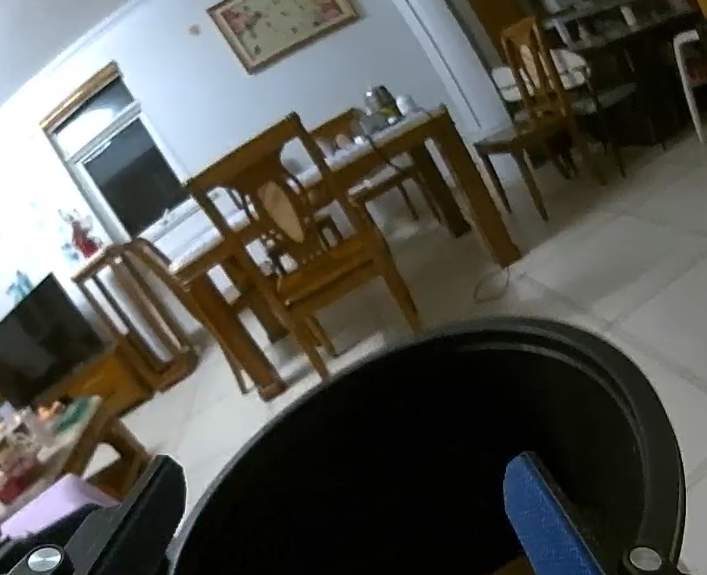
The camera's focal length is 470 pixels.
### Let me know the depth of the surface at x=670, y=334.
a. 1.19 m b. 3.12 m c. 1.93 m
a. 1.19 m

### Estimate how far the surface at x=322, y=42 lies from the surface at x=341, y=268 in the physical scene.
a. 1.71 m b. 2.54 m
b. 2.54 m

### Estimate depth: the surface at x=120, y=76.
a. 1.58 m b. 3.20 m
b. 3.20 m

